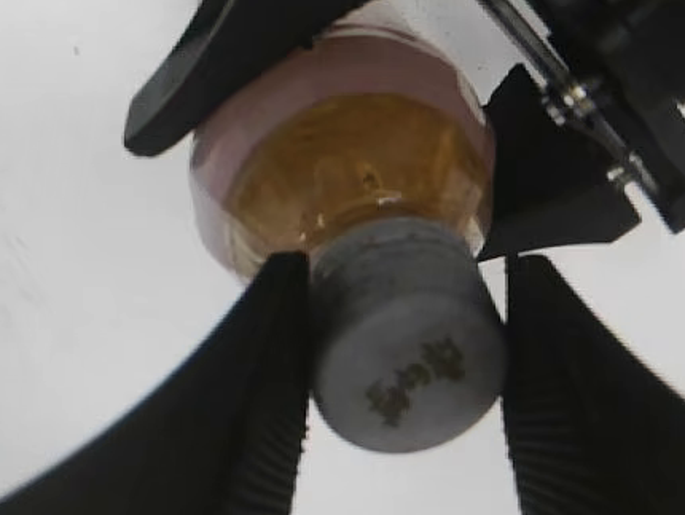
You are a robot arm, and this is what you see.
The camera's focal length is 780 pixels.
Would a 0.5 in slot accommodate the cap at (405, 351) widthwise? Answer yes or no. No
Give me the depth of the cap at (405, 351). 0.106 m
